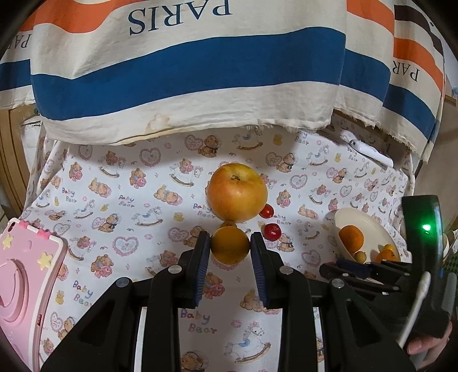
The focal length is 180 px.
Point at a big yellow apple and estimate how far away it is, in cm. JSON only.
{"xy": [237, 191], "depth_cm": 22.0}
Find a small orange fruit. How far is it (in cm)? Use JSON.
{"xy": [350, 235], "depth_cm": 22.8}
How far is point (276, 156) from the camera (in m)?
0.280
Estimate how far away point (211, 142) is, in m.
0.262
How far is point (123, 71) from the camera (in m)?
0.144
